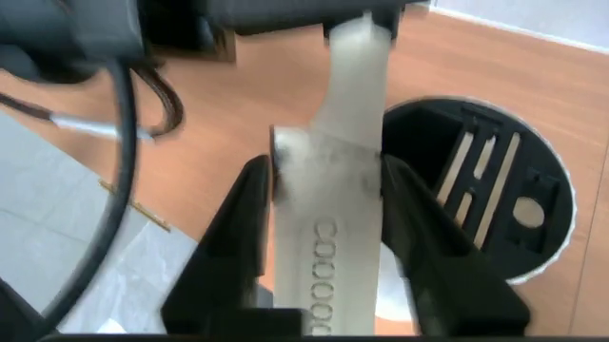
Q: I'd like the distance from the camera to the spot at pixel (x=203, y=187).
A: That's 0.443 metres.
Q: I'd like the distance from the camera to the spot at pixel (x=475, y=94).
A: That's 0.467 metres.
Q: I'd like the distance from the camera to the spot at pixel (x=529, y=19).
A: That's 0.488 metres.
